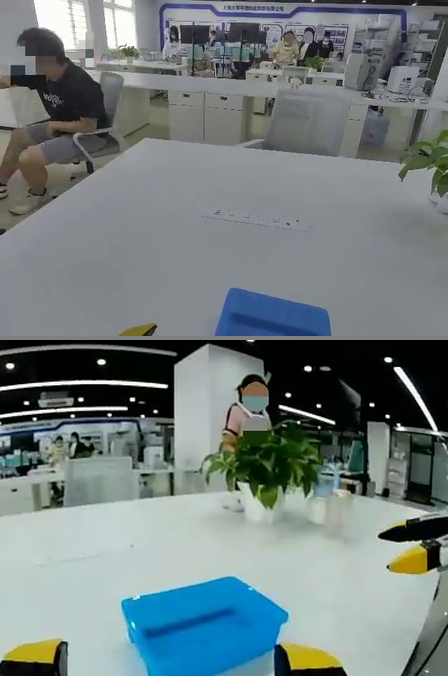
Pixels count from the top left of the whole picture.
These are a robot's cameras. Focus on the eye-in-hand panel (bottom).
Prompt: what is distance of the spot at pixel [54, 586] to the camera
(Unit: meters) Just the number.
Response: 0.381

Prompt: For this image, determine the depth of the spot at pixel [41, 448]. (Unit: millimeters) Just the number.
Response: 4179

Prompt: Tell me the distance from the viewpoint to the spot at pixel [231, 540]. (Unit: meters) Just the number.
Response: 0.683

